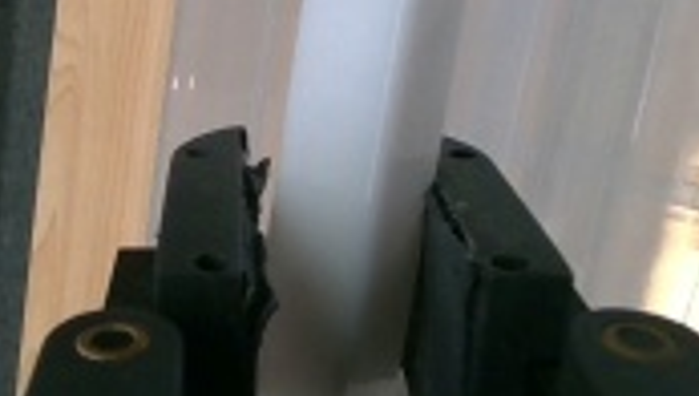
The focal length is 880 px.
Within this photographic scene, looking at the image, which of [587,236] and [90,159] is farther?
[90,159]

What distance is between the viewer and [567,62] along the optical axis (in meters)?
0.321

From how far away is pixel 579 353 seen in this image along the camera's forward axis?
0.076 metres

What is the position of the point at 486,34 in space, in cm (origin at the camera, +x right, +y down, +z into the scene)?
(5.0, -6.2, 33.5)

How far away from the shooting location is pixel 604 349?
76mm

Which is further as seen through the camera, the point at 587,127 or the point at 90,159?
the point at 90,159

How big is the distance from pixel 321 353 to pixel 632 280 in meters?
0.245

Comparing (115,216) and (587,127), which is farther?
(115,216)

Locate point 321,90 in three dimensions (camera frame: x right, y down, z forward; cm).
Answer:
(-0.3, -1.1, 9.3)

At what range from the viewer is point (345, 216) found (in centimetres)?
9.3

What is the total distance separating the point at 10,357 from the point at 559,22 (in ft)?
4.439

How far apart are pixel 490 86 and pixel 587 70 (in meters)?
0.035

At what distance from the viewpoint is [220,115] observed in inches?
15.88

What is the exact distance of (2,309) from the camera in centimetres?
144.9

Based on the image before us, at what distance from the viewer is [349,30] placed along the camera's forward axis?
9.0cm

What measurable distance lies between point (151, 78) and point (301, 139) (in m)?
0.346

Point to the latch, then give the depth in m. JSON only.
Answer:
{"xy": [341, 276], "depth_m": 0.094}

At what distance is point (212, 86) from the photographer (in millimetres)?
404
